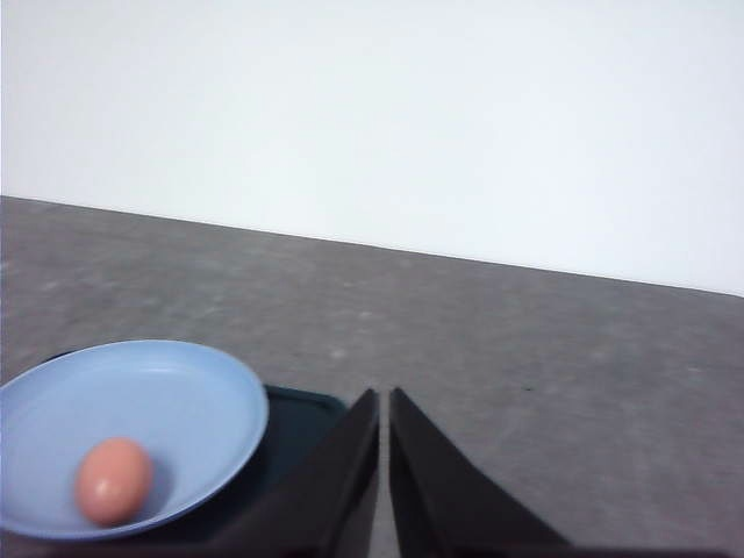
How wide does the pinkish-tan egg measure (centimeters)? Just the number. 4.5
what is distance of the pinkish-tan egg to the camera
(Unit: centimeters) Just the number. 32.0
